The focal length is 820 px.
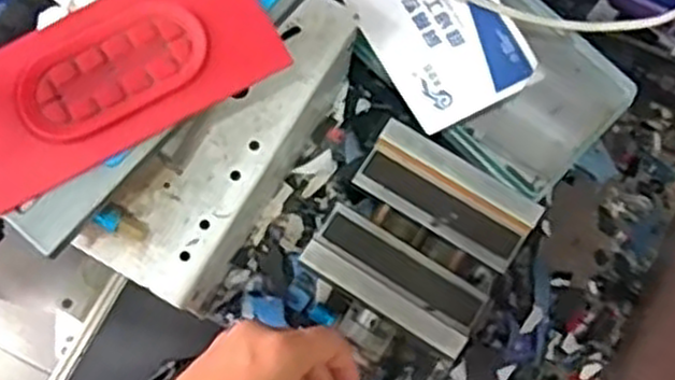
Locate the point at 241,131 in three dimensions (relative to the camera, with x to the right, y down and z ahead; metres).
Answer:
(-0.053, -0.032, 0.453)

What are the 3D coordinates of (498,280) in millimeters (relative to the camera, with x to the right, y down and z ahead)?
(100, 57, 520)

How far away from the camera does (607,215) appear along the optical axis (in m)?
0.544

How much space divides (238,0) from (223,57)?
3.0 cm

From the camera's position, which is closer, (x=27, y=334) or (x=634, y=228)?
(x=634, y=228)

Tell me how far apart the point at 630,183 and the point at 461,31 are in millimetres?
160

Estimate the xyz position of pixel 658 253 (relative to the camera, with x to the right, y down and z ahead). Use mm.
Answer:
(203, 41, 534)

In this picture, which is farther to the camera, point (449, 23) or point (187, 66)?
point (449, 23)

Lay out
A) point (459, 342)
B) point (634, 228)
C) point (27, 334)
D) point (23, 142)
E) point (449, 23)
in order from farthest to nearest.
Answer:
point (27, 334)
point (634, 228)
point (449, 23)
point (459, 342)
point (23, 142)

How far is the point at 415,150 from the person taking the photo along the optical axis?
0.477m

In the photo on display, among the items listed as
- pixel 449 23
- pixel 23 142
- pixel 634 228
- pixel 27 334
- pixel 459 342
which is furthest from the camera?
pixel 27 334

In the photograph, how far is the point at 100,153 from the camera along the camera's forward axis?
1.296 feet

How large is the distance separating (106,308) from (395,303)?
414 millimetres

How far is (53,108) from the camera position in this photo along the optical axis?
0.398m

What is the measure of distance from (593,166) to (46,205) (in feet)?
1.142

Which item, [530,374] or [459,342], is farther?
[530,374]

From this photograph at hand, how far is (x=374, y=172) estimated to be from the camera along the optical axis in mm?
477

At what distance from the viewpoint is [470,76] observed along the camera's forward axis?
481mm

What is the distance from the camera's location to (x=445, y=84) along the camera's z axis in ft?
1.571

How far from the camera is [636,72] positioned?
0.547m

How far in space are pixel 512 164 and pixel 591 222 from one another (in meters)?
0.074

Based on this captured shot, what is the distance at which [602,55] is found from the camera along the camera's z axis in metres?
0.533

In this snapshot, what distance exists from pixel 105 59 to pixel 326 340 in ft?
0.593
